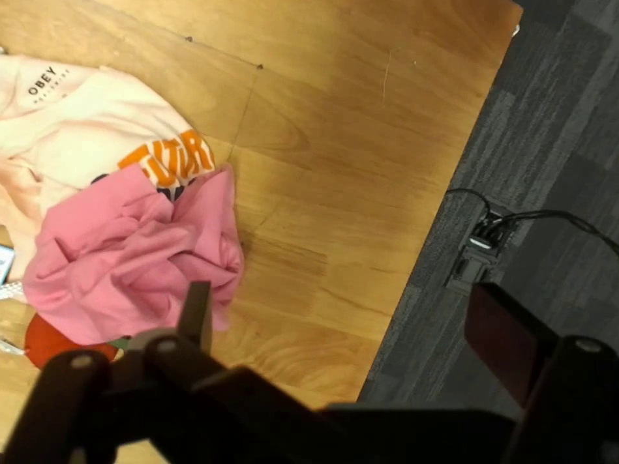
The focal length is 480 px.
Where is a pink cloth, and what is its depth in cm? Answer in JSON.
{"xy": [132, 244], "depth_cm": 37.7}
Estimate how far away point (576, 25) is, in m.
1.369
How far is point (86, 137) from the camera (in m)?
0.393
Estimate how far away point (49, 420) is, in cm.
8.9
